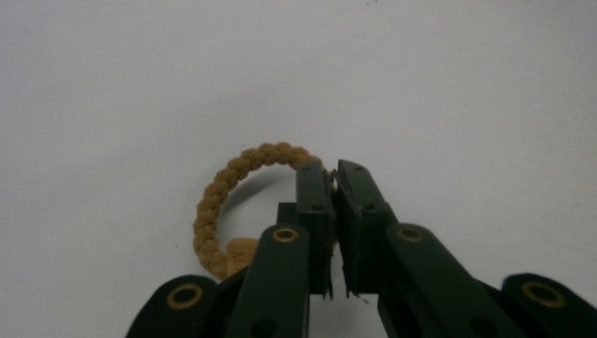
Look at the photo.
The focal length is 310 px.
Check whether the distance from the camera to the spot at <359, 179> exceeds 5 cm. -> yes
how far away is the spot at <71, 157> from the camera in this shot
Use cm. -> about 14.7 cm
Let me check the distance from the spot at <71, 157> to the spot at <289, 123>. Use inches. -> about 4.2 in
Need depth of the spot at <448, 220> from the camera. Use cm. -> about 13.2 cm
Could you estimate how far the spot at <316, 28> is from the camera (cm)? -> about 18.8 cm
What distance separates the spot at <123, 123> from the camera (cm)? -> about 15.6 cm
